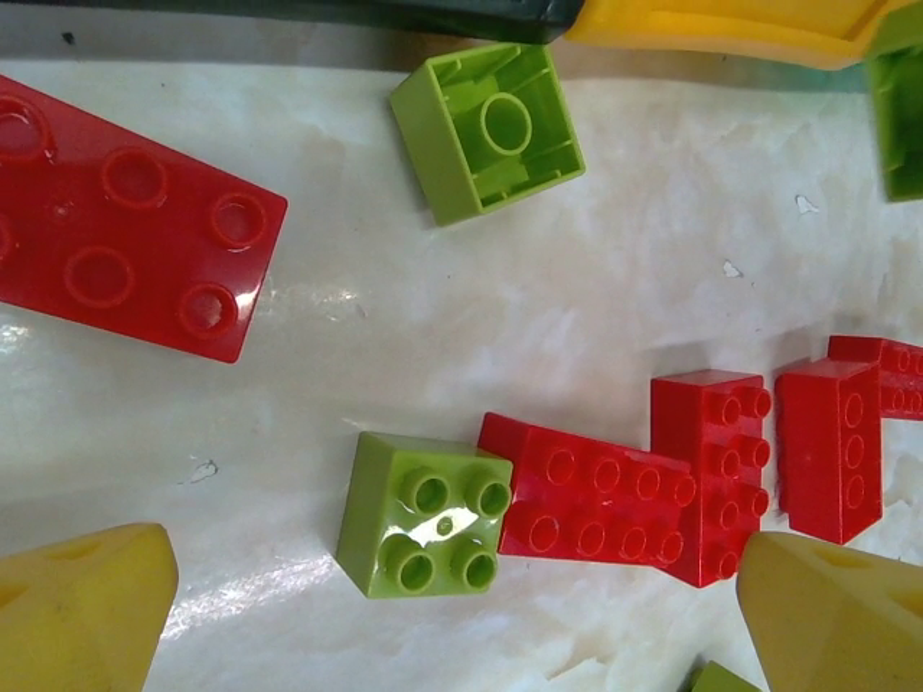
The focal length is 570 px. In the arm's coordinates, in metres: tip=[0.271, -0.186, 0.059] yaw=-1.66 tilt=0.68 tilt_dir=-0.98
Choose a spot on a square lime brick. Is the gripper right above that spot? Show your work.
Square lime brick: at (426, 515)
Spot straight below the gripper: (385, 511)
Gap right in the picture ≈ 0.007 m
Gap up in the picture ≈ 0.000 m
Picture right, in the arm's axes = (cos(yaw), sin(yaw)) = (cos(-1.66), sin(-1.66)) = (-0.089, -0.996)
Picture up, in the arm's axes = (-sin(yaw), cos(yaw)) = (0.996, -0.089)
Move = gap right × picture right + gap up × picture up = 0.007 × (-0.089, -0.996) + 0.000 × (0.996, -0.089) = (-0.001, -0.007) m
Goal = tip + move = (0.271, -0.186) + (-0.001, -0.007) = (0.270, -0.193) m
Length of the move = √((-0.001)² + (-0.007)²) = 0.007 m
Lined up (within 0.02 m)? 0.007 < 0.02, so yes
